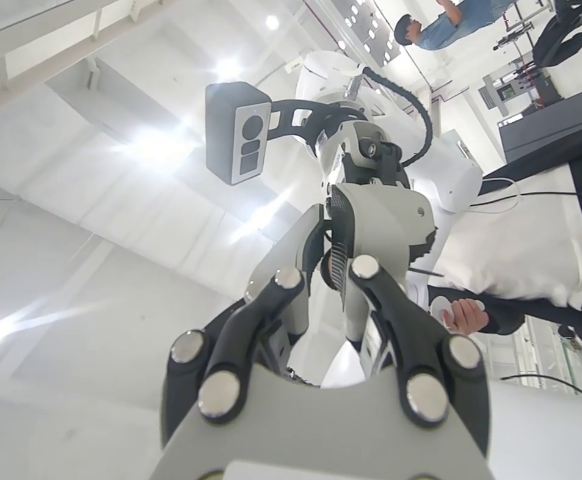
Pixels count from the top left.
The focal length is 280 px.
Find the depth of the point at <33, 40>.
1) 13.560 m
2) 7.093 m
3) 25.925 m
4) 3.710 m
4
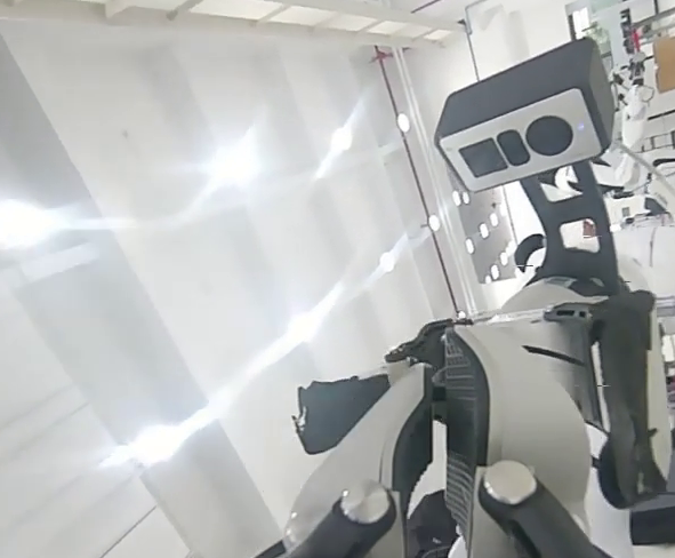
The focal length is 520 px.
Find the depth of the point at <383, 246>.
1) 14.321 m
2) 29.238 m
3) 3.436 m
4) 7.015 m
4
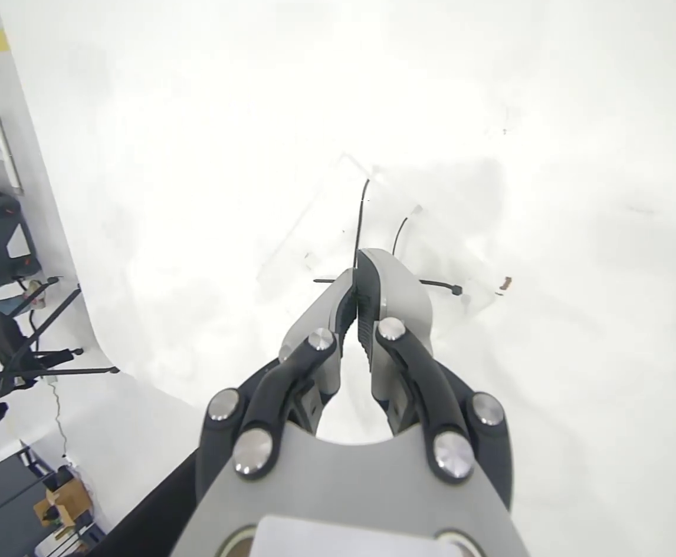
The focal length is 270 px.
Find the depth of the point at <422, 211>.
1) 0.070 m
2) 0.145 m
2
